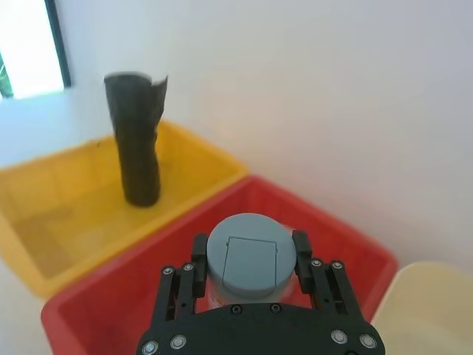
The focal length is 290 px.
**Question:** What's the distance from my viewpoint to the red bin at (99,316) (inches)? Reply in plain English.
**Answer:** The distance from the camera to the red bin at (99,316) is 9.3 in.

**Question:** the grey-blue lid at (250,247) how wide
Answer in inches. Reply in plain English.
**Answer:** Side to side, the width of the grey-blue lid at (250,247) is about 1.8 in.

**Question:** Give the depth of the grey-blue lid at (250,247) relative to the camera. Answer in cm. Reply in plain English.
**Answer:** The grey-blue lid at (250,247) appears at a camera distance of 15.1 cm.

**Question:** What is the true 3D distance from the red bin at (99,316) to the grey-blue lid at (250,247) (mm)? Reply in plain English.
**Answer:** The direct distance between the red bin at (99,316) and the grey-blue lid at (250,247) works out to 165 mm.

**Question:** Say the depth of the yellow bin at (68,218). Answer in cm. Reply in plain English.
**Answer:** Looking through the camera, the yellow bin at (68,218) is about 35.0 cm away.

